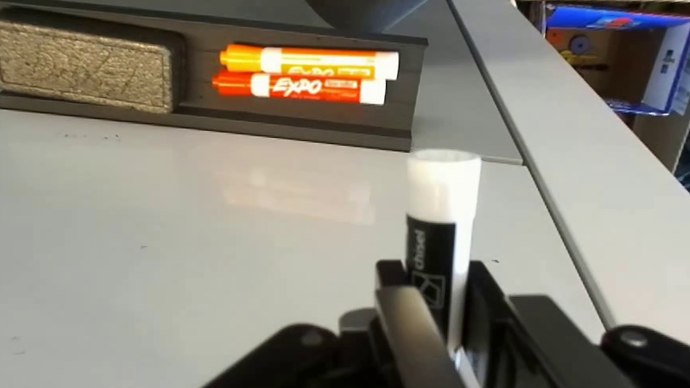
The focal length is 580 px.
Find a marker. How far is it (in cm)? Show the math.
Position in the image: (442, 170)
Edge pixels: (406, 249), (469, 250)
Size in the image = √((469 − 406)² + (250 − 249)²) = 63 px
Real size ≈ 1.6 cm
Distance from the camera = focal length × real size ÷ size in the image = 580 × 1.6 ÷ 63 = 14.7 cm
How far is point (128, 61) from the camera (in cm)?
39.4
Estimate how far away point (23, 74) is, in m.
0.406
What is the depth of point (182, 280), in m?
0.282
